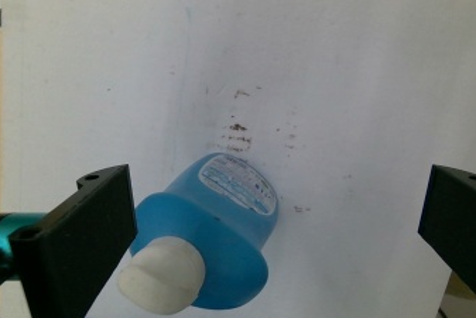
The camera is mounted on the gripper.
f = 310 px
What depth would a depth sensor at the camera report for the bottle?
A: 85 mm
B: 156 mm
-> B
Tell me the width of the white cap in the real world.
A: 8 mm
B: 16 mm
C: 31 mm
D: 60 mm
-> C
